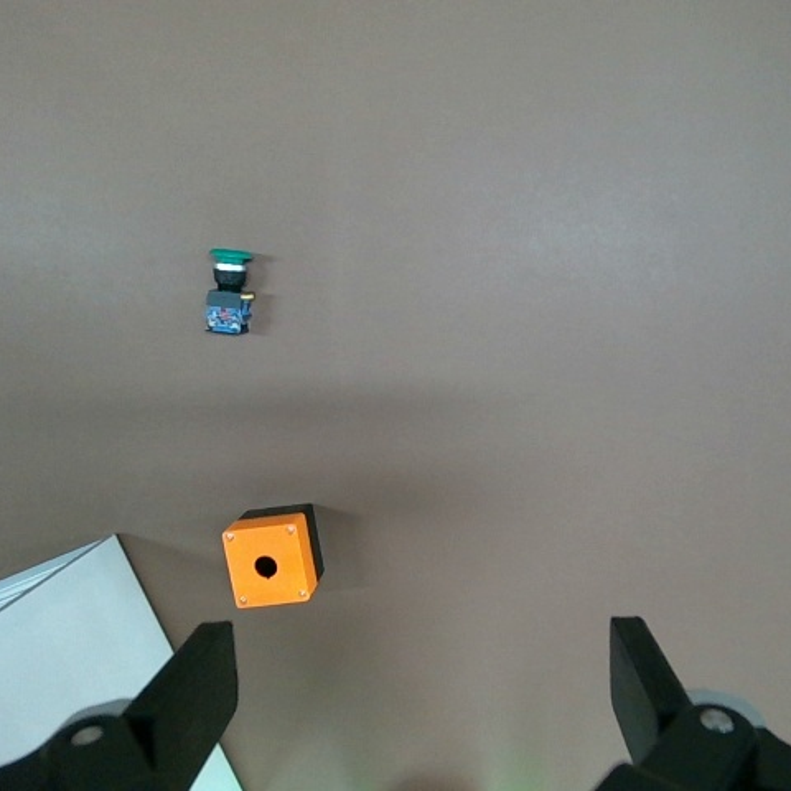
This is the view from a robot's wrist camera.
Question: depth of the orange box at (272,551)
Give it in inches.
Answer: Maybe 23.6 inches.

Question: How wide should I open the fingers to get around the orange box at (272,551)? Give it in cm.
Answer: I'd say 8.7 centimeters.

